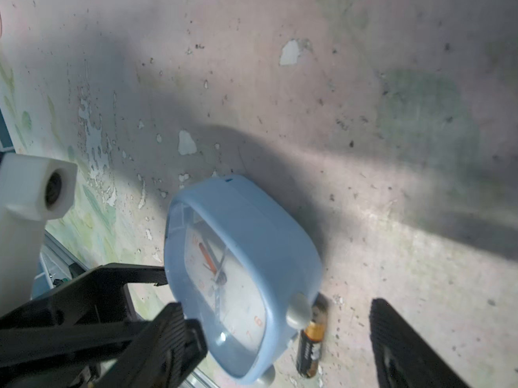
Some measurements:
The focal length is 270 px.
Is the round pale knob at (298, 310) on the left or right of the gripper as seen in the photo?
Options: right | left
right
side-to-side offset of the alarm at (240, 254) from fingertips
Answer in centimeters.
1.3 centimeters to the left.
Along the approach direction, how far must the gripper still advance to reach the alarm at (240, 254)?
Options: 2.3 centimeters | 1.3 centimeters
2.3 centimeters
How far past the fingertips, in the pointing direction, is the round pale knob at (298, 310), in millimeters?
15 millimeters.
